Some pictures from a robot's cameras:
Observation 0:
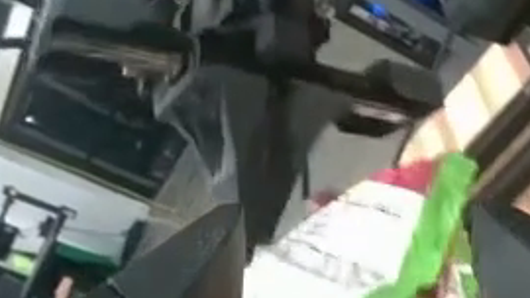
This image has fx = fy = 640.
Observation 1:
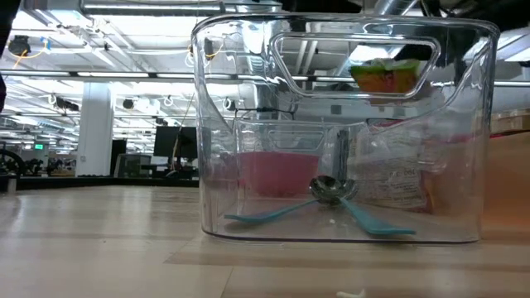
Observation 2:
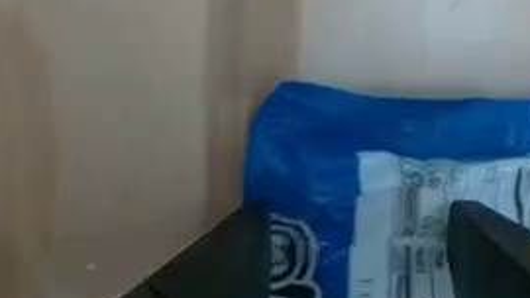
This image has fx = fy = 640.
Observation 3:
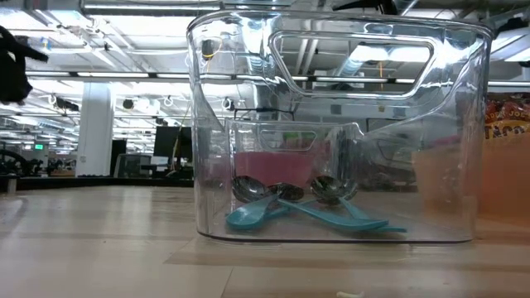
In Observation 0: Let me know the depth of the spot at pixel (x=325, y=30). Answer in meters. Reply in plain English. 0.28 metres, roughly.
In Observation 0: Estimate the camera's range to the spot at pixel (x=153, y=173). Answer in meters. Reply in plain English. Looks like 5.20 metres.
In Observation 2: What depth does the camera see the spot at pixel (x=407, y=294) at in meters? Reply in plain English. It's 0.10 metres away.
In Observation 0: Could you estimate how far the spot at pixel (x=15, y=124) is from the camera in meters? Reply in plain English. It's roughly 4.88 metres from the lens.
